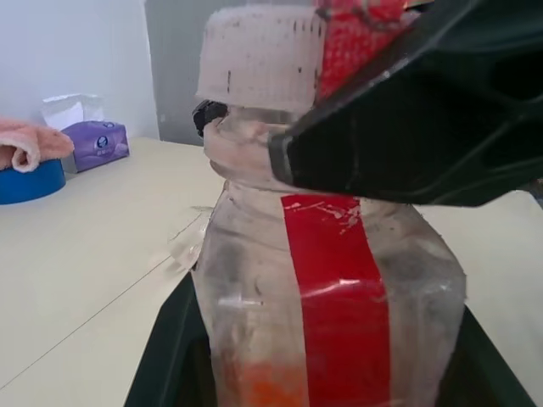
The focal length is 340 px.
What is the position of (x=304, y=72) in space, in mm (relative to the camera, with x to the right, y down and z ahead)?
(5, -22, 56)

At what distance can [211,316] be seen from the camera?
60 mm

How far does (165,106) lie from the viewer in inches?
31.51

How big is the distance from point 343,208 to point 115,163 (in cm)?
61.5

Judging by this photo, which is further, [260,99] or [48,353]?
[48,353]

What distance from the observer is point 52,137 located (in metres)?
0.473

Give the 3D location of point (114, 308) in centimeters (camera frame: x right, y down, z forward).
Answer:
(-12.8, 8.4, 27.1)

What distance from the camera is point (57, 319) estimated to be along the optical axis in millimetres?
260

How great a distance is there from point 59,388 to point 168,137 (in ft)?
2.274

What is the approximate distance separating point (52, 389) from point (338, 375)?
22.7 centimetres

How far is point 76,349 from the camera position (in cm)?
23.4

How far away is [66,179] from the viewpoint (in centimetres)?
52.5

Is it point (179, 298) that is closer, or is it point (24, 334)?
point (179, 298)

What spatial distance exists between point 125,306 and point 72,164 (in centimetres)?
36.5

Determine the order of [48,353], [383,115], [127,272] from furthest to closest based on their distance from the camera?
[127,272], [48,353], [383,115]

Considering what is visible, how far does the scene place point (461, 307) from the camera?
2.38 inches

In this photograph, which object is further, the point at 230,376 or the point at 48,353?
the point at 48,353

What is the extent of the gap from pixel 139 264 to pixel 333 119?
0.313m

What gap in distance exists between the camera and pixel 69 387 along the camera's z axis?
208mm

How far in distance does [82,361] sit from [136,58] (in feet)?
2.240

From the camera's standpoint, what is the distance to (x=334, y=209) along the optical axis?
0.060m

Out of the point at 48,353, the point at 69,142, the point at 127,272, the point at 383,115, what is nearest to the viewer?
the point at 383,115

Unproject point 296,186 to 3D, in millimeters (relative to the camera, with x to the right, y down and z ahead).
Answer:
(4, -3, 55)
